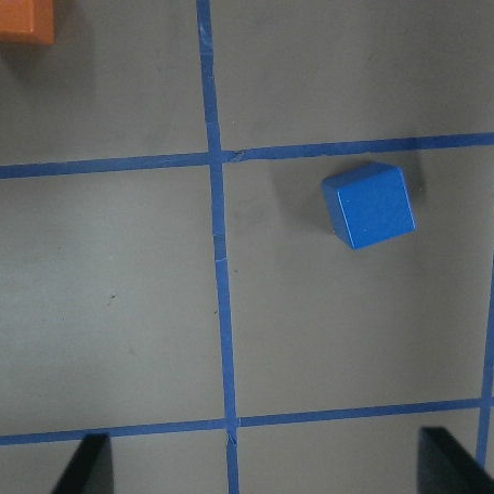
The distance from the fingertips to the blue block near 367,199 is 0.24m.
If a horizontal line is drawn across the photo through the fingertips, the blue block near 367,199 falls above it.
